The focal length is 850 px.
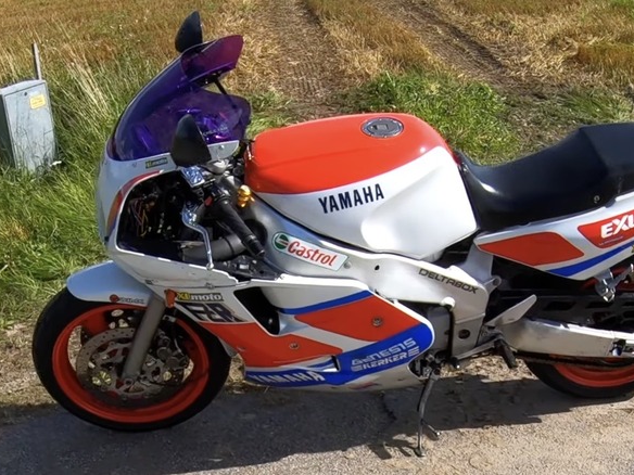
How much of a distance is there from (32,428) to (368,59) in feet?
23.0

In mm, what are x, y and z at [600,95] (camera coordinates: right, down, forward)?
(2627, -1312, 7759)

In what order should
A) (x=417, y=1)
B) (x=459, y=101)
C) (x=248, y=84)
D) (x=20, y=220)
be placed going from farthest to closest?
(x=417, y=1), (x=248, y=84), (x=459, y=101), (x=20, y=220)

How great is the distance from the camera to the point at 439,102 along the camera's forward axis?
7477 millimetres

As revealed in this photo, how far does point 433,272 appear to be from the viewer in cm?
306

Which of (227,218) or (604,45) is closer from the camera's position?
(227,218)

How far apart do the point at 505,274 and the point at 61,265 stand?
2.73 metres

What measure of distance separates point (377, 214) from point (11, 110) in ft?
12.6

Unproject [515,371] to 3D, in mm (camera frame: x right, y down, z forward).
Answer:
(897, 607, 3809)

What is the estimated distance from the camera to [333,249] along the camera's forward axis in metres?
2.98

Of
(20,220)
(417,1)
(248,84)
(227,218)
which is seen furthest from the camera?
(417,1)

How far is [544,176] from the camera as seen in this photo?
3.13 m

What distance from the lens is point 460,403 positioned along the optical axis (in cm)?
359

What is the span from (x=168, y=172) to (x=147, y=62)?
492 centimetres

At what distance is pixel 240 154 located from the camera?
10.3 feet

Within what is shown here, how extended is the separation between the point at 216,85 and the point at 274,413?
1406mm

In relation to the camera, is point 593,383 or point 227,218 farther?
point 593,383

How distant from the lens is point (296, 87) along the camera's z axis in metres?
8.86

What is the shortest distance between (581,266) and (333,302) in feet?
3.04

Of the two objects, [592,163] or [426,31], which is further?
[426,31]

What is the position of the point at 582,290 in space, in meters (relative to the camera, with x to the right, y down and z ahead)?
(1.04, 0.21, 3.27)

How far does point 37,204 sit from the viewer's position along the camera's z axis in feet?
17.9

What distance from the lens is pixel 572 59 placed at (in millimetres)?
9470
